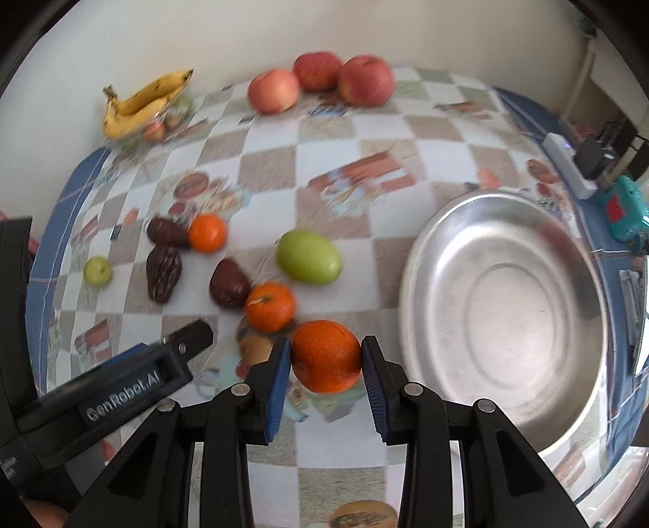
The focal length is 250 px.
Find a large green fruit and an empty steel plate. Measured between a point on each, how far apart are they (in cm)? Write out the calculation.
Large green fruit: pixel (308, 256), depth ≈ 16.5 cm
Empty steel plate: pixel (503, 317), depth ≈ 16.5 cm
Difference in the image plane ≈ 16.4 cm
Depth difference = 16.5 - 16.5 = 0.0 cm
Total distance = sqrt(difference in the image plane^2 + depth difference^2) = sqrt(16.4^2 + 0.0^2) = 16.4 cm
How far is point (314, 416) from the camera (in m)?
0.16
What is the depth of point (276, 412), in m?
0.07
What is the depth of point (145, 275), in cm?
21.3
